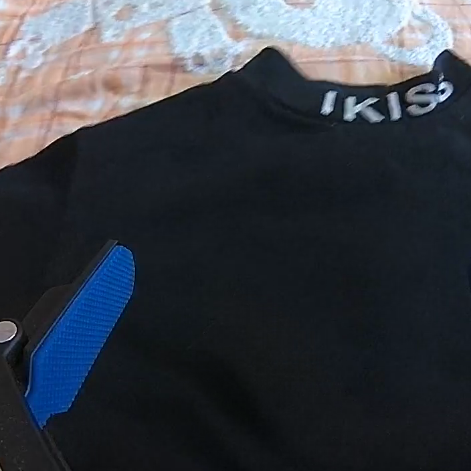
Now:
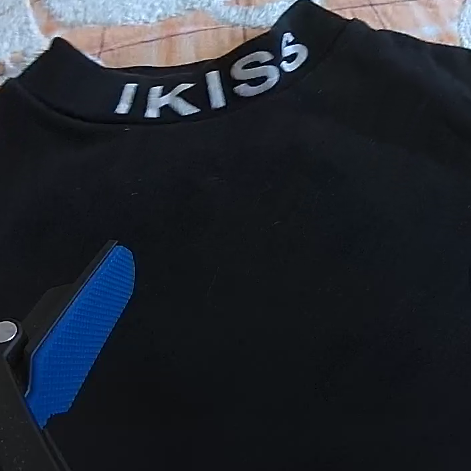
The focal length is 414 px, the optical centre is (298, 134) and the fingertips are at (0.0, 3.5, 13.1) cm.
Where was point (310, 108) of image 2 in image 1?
[456, 127]
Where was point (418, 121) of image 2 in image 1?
out of view
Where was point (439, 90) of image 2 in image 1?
out of view
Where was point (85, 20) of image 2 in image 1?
[272, 35]
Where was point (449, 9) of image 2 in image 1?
out of view
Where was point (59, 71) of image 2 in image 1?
[276, 73]
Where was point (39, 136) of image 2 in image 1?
[262, 119]
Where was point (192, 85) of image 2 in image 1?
[377, 100]
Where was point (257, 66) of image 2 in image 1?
[423, 94]
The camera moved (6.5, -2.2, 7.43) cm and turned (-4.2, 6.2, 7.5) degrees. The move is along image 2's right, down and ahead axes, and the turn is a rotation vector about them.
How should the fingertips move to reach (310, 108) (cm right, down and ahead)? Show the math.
In image 1: (456, 127)
Lens distortion: too large to triangulate
Estimated depth ≈ 18.2 cm
Right of the camera = (x - centre x) * depth / focal length = (310 - 298) * 18.2 / 414 = 0.5 cm
Down from the camera = (y - centre y) * depth / focal length = (108 - 134) * 18.2 / 414 = -1.1 cm
Offset = (right, down, depth) - fingertips = (0.5, -1.1, 18.2) - (0.0, 3.5, 13.1) = (0.5, -4.6, 5.1) cm
Between the fingers? no
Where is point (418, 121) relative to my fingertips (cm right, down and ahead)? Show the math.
In image 1: out of view, so can't triangulate
Estimated depth ≈ 18.4 cm
Right of the camera ≈ 5.5 cm
Down from the camera ≈ -0.6 cm
Offset = (right, down, depth) - fingertips = (5.5, -0.6, 18.4) - (0.0, 3.5, 13.1) = (5.5, -4.1, 5.3) cm
Between the fingers? no
